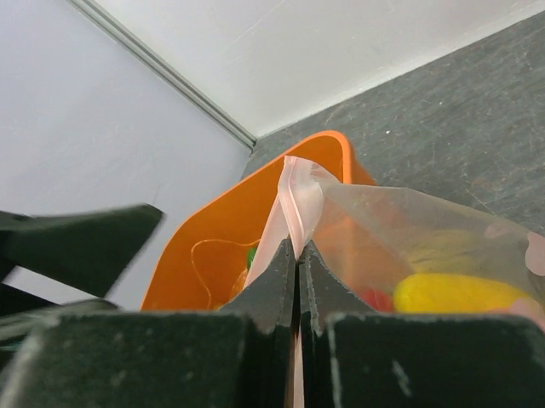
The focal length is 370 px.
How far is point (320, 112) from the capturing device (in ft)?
2.805

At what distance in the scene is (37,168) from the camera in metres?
0.768

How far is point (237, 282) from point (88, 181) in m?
0.413

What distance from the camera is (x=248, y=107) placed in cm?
98.8

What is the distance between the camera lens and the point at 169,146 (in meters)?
0.953

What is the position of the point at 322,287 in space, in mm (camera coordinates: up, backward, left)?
(-21, -93, -13)

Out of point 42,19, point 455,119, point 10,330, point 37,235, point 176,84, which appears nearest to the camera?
point 10,330

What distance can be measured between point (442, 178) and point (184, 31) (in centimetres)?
65.9

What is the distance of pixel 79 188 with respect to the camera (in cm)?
81.1

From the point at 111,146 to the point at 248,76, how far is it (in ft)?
1.161

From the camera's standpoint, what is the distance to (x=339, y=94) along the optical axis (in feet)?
2.688

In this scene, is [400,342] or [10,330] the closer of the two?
[400,342]

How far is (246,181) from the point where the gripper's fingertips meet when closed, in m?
0.385

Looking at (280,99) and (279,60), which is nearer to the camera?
(279,60)

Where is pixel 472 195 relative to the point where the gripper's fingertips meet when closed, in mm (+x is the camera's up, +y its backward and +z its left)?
(28, -286, -236)

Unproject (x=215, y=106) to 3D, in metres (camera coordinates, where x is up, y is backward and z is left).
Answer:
(0.268, -1.029, 0.153)

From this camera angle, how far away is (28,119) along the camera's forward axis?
2.523 ft

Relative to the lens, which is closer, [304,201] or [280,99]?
[304,201]

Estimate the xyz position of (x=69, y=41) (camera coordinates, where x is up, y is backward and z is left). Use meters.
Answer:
(0.357, -0.838, 0.441)

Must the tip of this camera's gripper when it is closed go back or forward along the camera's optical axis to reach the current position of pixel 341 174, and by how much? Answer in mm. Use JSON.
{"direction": "forward", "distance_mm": 333}

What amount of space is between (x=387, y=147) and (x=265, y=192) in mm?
228

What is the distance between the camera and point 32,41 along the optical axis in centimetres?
79.5

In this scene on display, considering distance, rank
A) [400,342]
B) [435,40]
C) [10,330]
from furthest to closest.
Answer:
[435,40] > [10,330] > [400,342]

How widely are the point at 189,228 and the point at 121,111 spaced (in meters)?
0.431

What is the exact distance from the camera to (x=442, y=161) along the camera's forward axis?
19.74 inches

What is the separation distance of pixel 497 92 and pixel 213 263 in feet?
1.699

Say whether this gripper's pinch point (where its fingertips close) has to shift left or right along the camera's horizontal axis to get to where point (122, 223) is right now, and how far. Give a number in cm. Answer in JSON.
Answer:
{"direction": "left", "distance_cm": 9.2}
